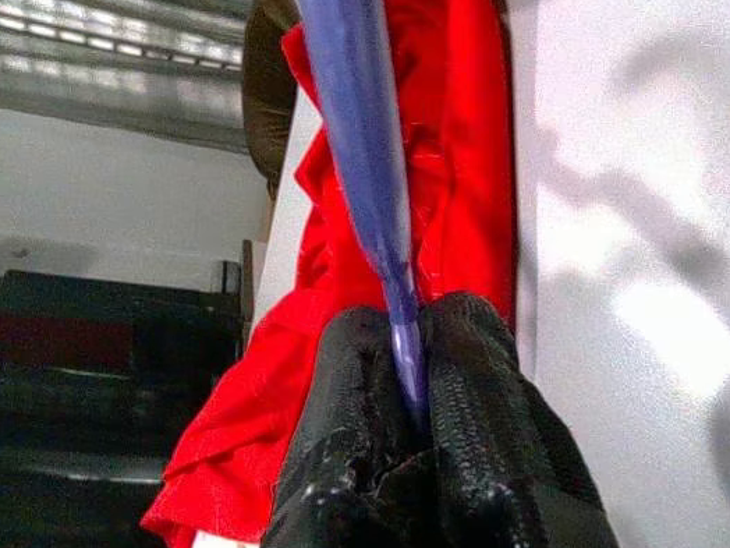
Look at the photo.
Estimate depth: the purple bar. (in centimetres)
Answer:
I'd estimate 6.4 centimetres.
